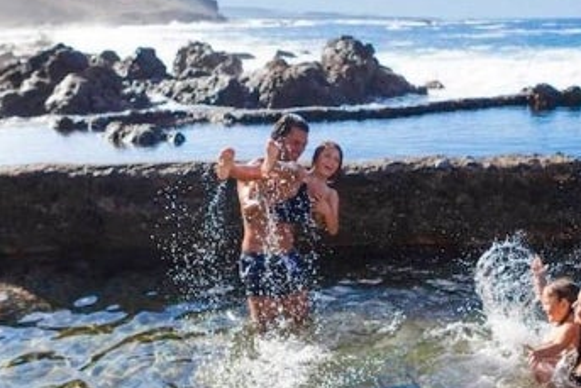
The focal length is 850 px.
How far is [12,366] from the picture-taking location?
6081 millimetres

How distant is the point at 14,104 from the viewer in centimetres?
2254

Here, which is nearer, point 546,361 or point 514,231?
point 546,361

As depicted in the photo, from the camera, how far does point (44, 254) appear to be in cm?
846

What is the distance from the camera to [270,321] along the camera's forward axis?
6212 mm

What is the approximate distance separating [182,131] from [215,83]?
7.15 m

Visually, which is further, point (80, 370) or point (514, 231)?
point (514, 231)

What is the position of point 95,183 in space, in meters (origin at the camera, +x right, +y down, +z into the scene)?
(-1.79, -0.10, 8.28)

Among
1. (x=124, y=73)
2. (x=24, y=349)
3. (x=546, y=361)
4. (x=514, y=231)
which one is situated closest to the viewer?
(x=546, y=361)

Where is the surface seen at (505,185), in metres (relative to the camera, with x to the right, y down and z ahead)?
(2.01, -0.08, 7.81)

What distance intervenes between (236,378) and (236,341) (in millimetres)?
642

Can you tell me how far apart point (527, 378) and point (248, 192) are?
230cm

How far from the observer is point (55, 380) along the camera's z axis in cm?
581

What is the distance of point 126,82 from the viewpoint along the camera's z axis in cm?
2898

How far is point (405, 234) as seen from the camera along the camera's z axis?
8090 millimetres

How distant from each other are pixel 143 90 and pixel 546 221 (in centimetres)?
2093

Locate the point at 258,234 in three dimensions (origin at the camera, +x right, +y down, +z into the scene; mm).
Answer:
(-215, 283, 6045)

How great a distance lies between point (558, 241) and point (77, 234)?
14.9 feet

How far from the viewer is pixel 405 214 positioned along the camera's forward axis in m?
8.03

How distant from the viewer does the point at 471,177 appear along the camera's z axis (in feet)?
25.8

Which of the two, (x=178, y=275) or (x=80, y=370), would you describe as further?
(x=178, y=275)

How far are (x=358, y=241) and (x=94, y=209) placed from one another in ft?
8.19

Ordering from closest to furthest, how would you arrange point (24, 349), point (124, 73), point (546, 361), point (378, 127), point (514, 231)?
point (546, 361) < point (24, 349) < point (514, 231) < point (378, 127) < point (124, 73)
